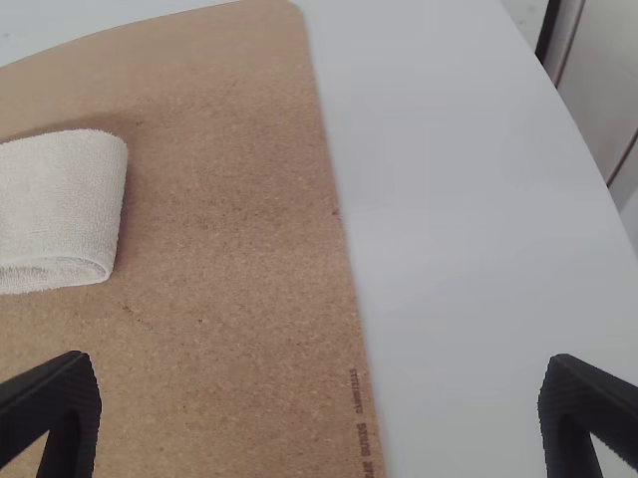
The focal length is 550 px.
If you measured straight from pixel (338, 310) to pixel (218, 452) with a ruler, what would you get in inches? A rough figure will do. 4 inches
towel visible? (yes/no) yes
what is distance between pixel (96, 354) and pixel (64, 19)
[inches] A rough figure will do. 15 inches
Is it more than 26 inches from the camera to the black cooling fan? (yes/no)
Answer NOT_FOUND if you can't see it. NOT_FOUND
